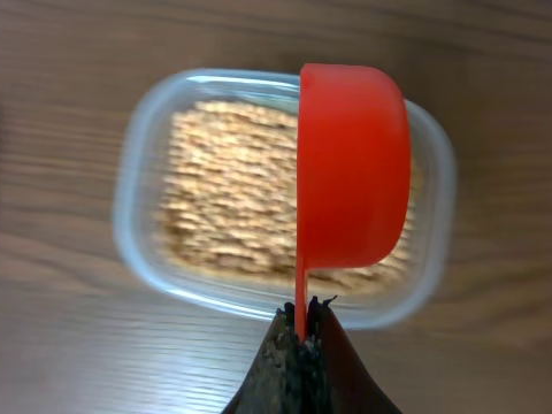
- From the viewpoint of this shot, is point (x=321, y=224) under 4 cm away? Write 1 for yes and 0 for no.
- 0
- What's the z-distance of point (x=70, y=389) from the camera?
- About 26.3 cm
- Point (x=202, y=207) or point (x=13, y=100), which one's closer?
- Point (x=202, y=207)
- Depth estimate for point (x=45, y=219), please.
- About 27.0 cm
